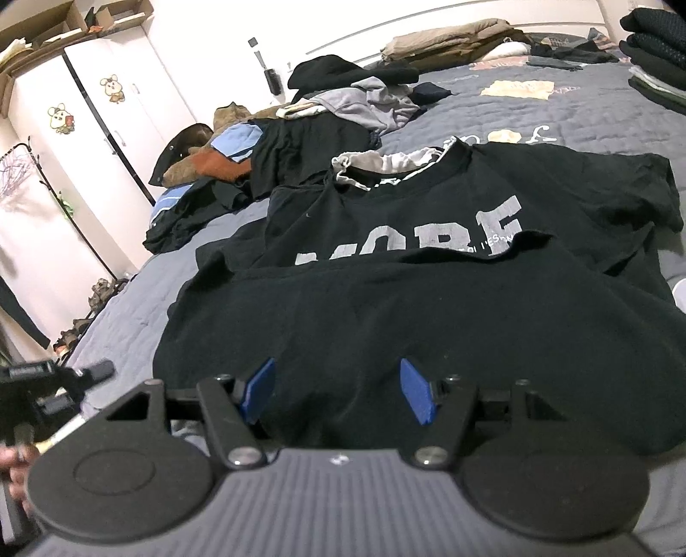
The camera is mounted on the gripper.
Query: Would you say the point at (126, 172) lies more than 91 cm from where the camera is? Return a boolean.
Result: True
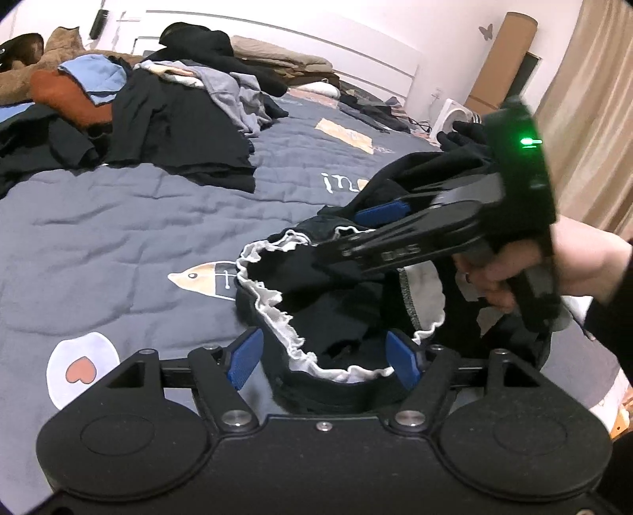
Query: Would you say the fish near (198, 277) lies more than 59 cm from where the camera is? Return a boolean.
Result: False
